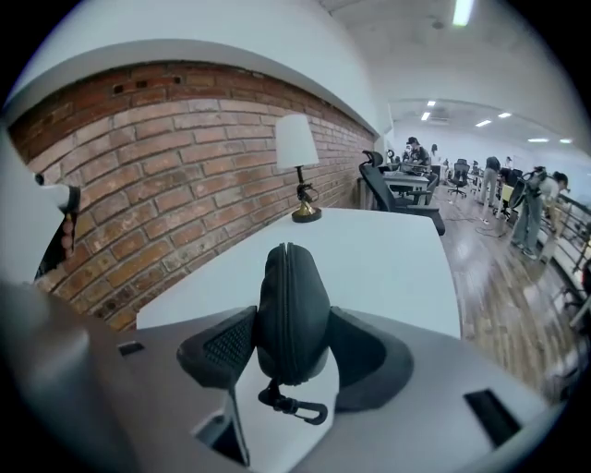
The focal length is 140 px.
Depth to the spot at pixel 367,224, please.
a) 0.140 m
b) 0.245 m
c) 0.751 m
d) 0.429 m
d) 0.429 m
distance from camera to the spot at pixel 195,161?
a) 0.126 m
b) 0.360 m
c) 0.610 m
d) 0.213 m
b) 0.360 m
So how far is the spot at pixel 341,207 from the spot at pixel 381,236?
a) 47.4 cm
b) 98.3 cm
b) 98.3 cm
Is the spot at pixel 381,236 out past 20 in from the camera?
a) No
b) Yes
a) No
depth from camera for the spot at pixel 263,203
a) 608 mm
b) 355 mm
a) 608 mm
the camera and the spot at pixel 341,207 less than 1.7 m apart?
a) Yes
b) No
a) Yes
